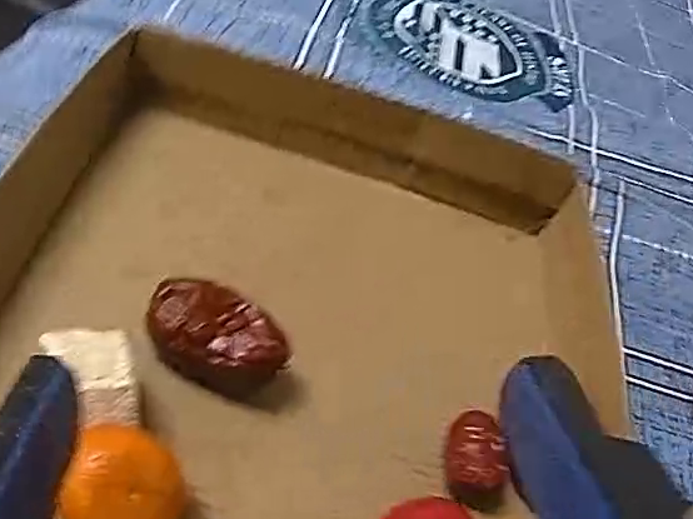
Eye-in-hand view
If the red date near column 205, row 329 were pushed to the left in the image, would it end up nearer the photo's centre?
Answer: no
Placing a thin print of this photo face down on a lightbox and looking down through the paper, which side would the red date appear on: left or right?
Answer: right
